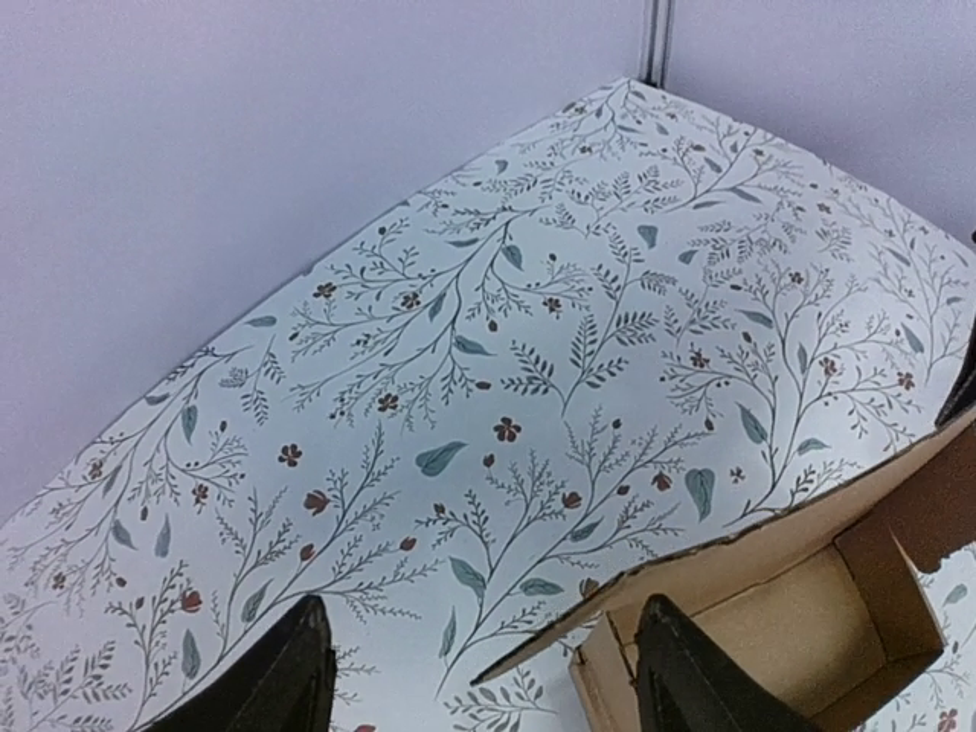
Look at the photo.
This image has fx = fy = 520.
gripper-frame in-plane gripper move to the box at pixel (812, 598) (cm; use signs: + is right and down) = (18.8, 13.7)
the box camera depth (cm) = 23.6
